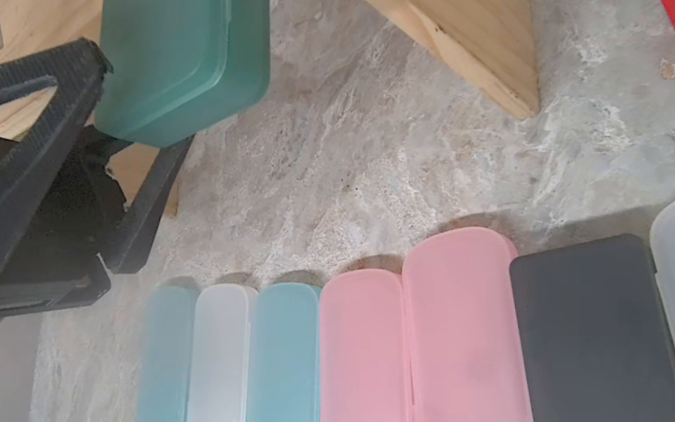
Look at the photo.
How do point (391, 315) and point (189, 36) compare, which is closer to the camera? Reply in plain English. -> Of point (391, 315) and point (189, 36), the camera is closer to point (189, 36).
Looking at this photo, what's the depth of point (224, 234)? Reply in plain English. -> In camera coordinates, point (224, 234) has a depth of 21.0in.
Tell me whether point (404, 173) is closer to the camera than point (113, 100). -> No.
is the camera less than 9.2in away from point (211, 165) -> No.
